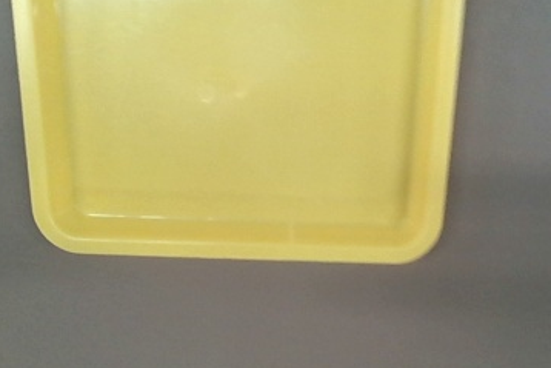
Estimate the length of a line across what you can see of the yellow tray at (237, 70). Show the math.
Real size ~ 33.2 cm
Edge pixels: (21, 75), (454, 90)
Size in pixels = sqrt((454 - 21)**2 + (90 - 75)**2) = 433 px
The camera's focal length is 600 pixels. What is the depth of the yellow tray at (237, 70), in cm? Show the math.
Depth = focal length * real size / size in pixels = 600 * 33.2 / 433 = 46.0 cm
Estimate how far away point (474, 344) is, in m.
0.54
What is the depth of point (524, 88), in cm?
47.8
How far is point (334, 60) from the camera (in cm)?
47.4
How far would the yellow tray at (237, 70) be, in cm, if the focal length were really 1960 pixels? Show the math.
Depth = focal length * real size / size in pixels = 1960 * 33.2 / 433 = 150.3 cm
